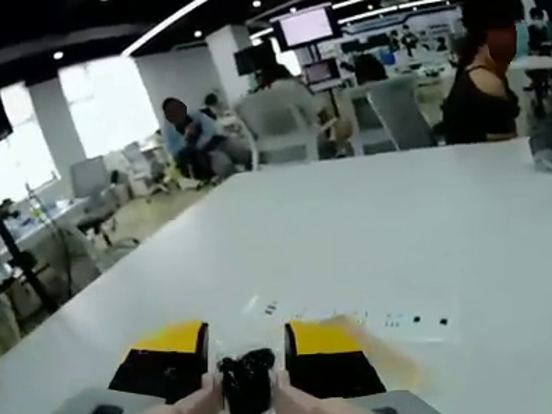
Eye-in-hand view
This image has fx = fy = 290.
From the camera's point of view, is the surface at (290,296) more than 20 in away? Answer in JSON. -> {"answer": false}
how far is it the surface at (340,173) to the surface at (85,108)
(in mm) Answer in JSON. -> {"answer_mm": 5001}
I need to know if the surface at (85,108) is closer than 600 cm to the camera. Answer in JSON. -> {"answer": true}
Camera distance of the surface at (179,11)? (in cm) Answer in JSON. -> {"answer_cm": 348.6}
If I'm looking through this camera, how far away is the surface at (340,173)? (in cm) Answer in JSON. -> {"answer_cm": 77.8}
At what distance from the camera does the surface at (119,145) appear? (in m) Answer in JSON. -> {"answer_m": 4.628}
